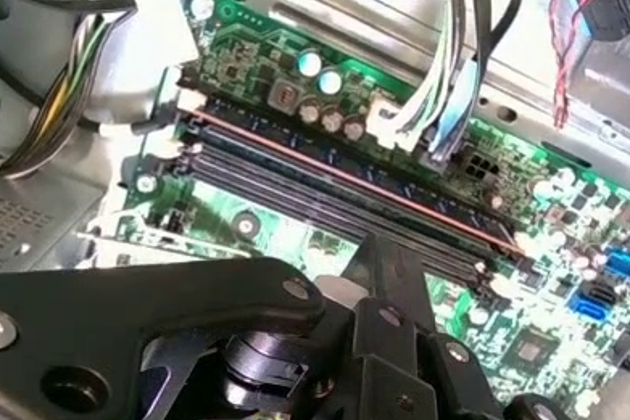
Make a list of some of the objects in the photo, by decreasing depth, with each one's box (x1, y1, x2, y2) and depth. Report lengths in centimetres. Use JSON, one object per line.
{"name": "black RAM module", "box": [180, 143, 482, 286], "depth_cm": 25.3}
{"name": "white cable connector", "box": [366, 95, 401, 150], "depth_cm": 23.0}
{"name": "black RAM module", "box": [197, 98, 517, 254], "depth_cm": 22.8}
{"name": "white cable connector", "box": [176, 89, 208, 113], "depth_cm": 22.7}

